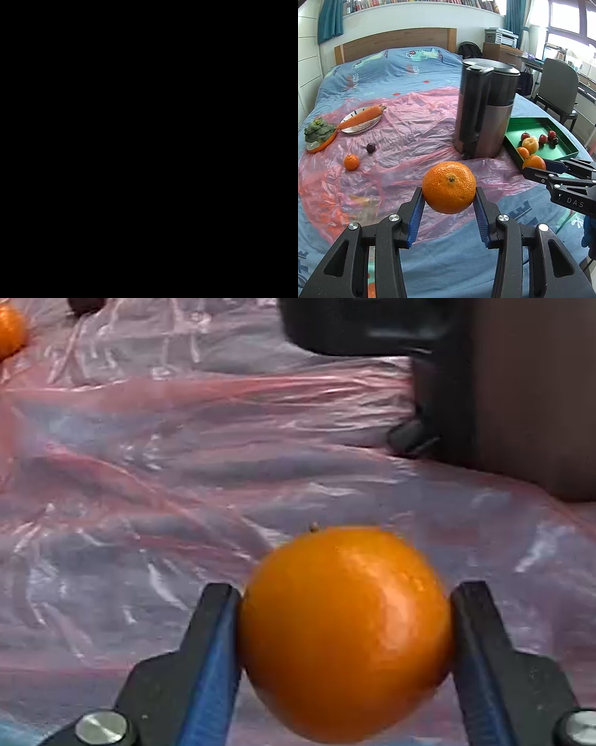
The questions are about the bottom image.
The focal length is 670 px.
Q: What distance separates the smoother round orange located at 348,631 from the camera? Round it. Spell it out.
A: Four inches
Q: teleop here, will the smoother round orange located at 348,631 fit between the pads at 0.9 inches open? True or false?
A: False
